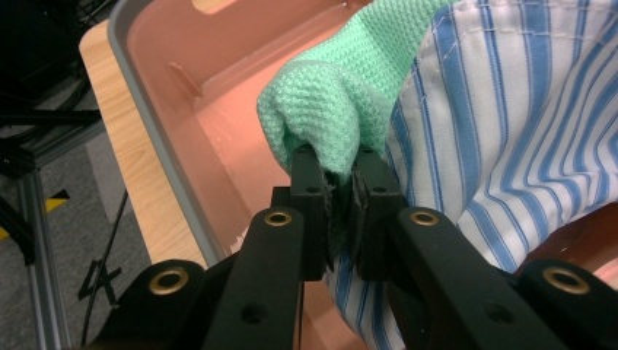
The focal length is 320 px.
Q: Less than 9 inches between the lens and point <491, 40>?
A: Yes.
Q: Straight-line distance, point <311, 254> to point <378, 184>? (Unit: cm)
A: 2.6 centimeters.
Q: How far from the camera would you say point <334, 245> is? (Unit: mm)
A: 100 millimeters.
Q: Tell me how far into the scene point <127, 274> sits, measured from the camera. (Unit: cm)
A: 94.5 centimeters.
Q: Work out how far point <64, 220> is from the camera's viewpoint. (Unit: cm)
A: 105.4 centimeters.
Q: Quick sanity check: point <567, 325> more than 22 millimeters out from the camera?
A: Yes.
